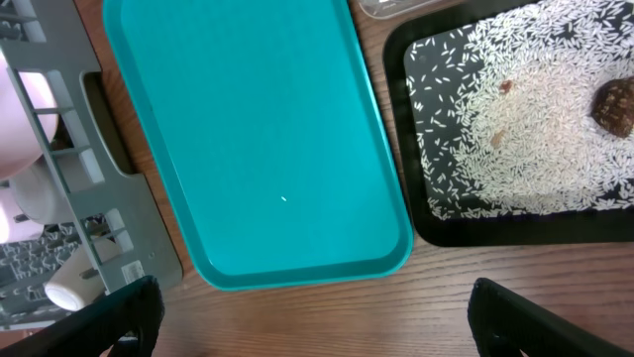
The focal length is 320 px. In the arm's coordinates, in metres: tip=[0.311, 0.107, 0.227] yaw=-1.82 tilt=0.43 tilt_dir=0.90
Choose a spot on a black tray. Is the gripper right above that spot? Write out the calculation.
Black tray: at (606, 226)
Where the gripper would land: (410, 156)
Offset right in the image ~ 0.152 m
Offset up in the image ~ -0.043 m
Image right, in the arm's axes = (cos(yaw), sin(yaw)) = (cos(-1.82), sin(-1.82)) = (-0.247, -0.969)
Image up, in the arm's axes = (-sin(yaw), cos(yaw)) = (0.969, -0.247)
Move = offset right * image right + offset up * image up = 0.152 * (-0.247, -0.969) + (-0.043) * (0.969, -0.247) = (-0.079, -0.137) m
New position = tip + move = (0.311, 0.107) + (-0.079, -0.137) = (0.232, -0.030) m
Length of the move = sqrt((-0.079)**2 + (-0.137)**2) = 0.158 m
Lined up (within 0.02 m)? 0.158 >= 0.02, so no
